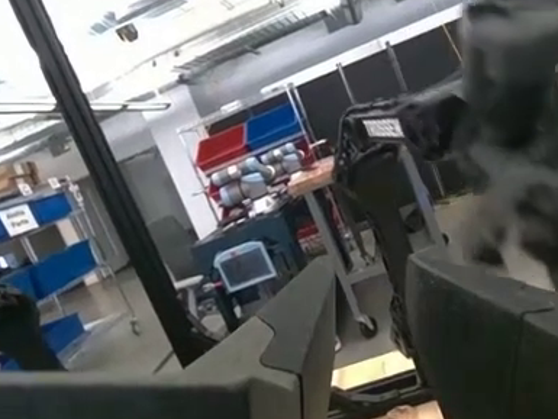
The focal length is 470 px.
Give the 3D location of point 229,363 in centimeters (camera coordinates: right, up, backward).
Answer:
(-0.6, -2.0, -6.3)

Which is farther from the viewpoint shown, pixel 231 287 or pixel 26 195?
pixel 26 195

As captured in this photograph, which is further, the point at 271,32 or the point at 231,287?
the point at 271,32

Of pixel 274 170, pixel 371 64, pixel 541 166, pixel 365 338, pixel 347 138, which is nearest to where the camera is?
pixel 541 166

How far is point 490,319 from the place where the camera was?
0.219 feet

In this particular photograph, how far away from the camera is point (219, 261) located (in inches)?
105.42

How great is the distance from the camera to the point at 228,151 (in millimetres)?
3763

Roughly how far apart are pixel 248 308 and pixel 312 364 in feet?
9.363

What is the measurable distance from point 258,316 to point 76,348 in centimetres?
481.5

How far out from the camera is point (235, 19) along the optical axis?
4689 mm

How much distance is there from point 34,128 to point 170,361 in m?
2.632

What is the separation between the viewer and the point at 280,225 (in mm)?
2601

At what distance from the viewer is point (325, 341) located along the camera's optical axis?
0.087 metres

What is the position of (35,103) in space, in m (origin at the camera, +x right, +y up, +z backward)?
(-2.250, 0.989, -4.546)

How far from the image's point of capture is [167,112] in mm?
5212

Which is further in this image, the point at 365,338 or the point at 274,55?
the point at 274,55

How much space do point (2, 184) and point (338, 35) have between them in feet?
10.938

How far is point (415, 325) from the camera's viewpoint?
0.091 m

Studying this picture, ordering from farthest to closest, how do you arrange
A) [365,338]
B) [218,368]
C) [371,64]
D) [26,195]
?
[371,64] → [26,195] → [365,338] → [218,368]

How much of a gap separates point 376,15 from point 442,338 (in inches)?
200.84

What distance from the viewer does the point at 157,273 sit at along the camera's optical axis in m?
0.771

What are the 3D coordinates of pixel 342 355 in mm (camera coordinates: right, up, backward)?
(356, -803, -2579)

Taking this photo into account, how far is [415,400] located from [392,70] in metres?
4.285
